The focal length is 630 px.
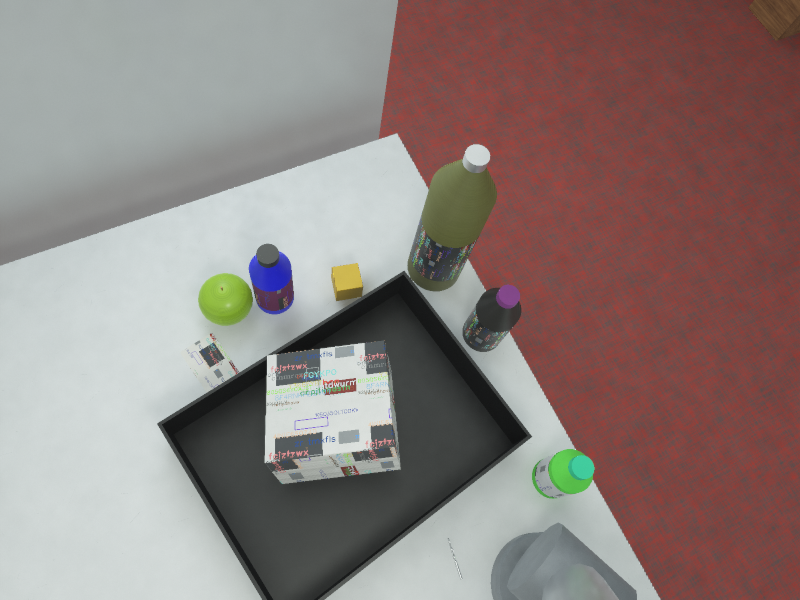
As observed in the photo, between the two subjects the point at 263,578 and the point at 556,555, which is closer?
the point at 556,555

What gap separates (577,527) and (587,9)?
201.6 cm

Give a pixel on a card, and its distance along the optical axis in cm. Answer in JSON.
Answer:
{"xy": [209, 362], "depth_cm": 92.6}

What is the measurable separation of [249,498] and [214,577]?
0.105 m

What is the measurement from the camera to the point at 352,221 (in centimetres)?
104.4

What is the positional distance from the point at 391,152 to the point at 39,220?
1.928 ft

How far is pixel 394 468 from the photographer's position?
0.825m

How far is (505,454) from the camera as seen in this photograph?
851mm

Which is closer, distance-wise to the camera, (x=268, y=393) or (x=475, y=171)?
(x=475, y=171)

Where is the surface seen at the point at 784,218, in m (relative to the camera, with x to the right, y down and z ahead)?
(1.249, -0.265, 2.044)

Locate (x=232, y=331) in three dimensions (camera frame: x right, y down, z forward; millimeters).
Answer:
(-253, 47, 948)

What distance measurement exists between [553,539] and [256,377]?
1.483 ft

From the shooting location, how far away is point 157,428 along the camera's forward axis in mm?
883

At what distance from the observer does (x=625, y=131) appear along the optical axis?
2.103 m

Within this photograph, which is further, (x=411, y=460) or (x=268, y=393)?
(x=411, y=460)

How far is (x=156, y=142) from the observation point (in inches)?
38.45

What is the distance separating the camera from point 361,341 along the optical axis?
0.963 meters

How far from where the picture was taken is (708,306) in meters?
1.886
